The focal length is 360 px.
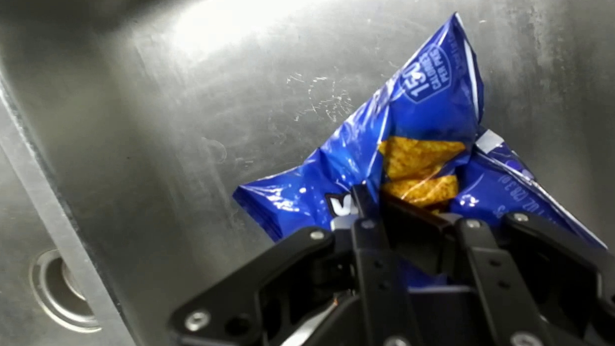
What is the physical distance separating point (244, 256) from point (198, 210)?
0.07 meters

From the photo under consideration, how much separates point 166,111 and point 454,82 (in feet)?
0.90

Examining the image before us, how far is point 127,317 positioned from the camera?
0.27 m

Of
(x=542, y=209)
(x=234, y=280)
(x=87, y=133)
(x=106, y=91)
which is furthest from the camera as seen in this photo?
(x=106, y=91)

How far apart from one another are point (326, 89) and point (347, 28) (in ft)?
0.17

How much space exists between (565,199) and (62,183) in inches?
15.21

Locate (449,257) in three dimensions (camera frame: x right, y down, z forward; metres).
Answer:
(0.047, 0.028, 0.122)

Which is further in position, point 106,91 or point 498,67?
point 106,91

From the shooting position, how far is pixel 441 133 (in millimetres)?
148

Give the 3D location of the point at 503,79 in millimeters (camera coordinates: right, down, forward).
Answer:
(153, -73, 284)

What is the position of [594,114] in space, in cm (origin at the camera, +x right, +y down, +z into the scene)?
(21.9, -4.5, 27.6)

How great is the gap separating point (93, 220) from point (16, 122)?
80 mm

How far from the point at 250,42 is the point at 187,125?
100 mm

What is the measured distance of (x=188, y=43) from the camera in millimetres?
318

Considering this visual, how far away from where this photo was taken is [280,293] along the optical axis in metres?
0.10

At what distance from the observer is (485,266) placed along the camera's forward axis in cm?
9.3

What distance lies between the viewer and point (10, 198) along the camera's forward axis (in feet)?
1.38

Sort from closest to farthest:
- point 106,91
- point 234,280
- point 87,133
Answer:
point 234,280 → point 87,133 → point 106,91

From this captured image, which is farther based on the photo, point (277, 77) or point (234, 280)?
point (277, 77)

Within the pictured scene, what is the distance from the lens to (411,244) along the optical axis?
0.453 feet

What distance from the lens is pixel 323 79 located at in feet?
1.02

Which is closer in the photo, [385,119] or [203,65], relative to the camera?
[385,119]

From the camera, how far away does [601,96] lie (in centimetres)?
27.1
